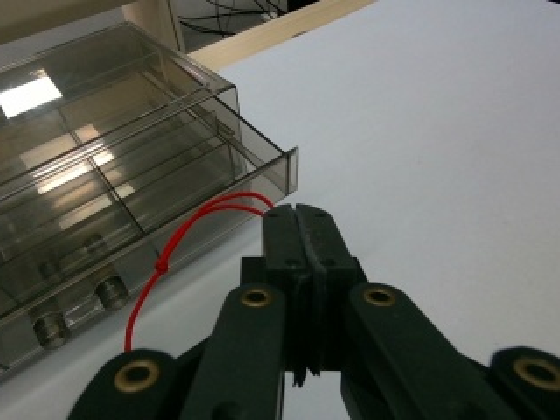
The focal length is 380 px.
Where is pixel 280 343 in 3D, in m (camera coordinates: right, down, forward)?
(0.000, 0.021, 0.061)

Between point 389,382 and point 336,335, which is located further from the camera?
point 336,335

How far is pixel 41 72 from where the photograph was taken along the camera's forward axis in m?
0.247

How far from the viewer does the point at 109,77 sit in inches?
10.08

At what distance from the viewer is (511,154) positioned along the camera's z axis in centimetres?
32.1

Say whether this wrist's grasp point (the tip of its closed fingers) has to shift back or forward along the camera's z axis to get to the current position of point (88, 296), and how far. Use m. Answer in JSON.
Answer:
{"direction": "forward", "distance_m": 0.033}

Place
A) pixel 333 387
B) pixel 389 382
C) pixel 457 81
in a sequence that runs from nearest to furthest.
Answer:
pixel 389 382 → pixel 333 387 → pixel 457 81

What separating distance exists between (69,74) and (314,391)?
0.253 m

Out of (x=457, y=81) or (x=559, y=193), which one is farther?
(x=457, y=81)

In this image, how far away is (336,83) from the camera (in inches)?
15.74

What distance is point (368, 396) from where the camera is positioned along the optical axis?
0.069 m

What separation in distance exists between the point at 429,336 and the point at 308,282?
0.027m

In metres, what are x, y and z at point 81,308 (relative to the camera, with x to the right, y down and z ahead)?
(-0.078, 0.039, 0.145)

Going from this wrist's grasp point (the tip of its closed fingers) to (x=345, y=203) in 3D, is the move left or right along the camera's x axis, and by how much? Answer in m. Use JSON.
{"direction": "right", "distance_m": 0.045}

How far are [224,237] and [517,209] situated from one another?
212 mm

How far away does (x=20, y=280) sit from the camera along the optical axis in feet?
0.630

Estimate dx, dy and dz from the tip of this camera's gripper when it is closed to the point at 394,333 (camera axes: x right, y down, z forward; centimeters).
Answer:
(1.4, 1.3, -5.1)

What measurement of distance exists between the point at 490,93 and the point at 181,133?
315 millimetres

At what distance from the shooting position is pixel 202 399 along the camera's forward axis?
0.162 ft

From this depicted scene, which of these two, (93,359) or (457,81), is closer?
(93,359)

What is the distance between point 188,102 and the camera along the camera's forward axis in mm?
199

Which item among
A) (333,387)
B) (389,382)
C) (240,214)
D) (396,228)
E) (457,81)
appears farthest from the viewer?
(457,81)

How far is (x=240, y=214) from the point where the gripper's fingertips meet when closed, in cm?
7.4

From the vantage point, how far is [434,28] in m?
0.475

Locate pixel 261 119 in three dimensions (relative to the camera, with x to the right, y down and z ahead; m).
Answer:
(-0.018, -0.086, 0.362)

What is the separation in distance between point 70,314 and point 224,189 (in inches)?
3.08

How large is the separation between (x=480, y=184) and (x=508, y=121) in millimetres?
94
